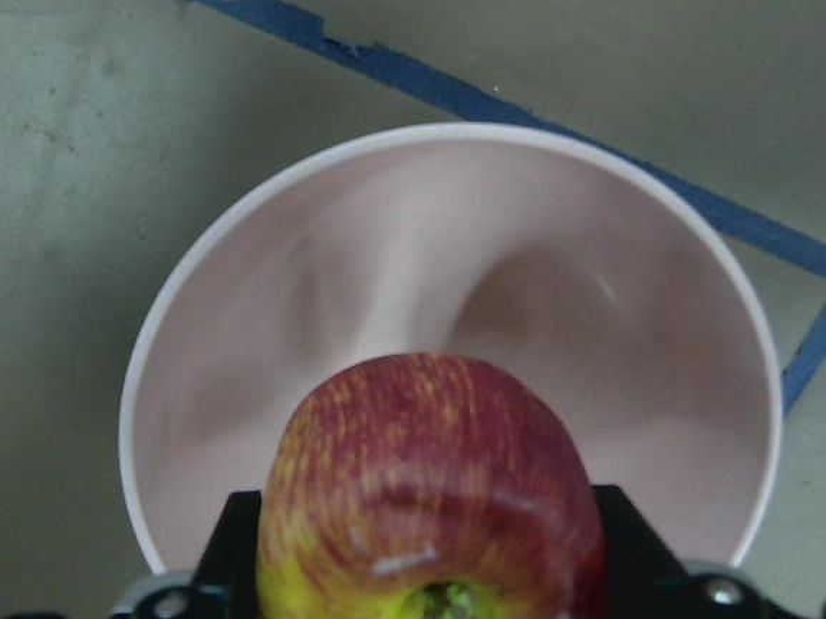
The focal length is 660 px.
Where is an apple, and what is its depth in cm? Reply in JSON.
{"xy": [428, 493], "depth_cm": 11.2}
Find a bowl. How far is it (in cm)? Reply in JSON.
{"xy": [512, 246], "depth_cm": 21.0}
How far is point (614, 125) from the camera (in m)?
0.203
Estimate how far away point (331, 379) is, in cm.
13.9
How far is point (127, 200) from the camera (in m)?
0.206
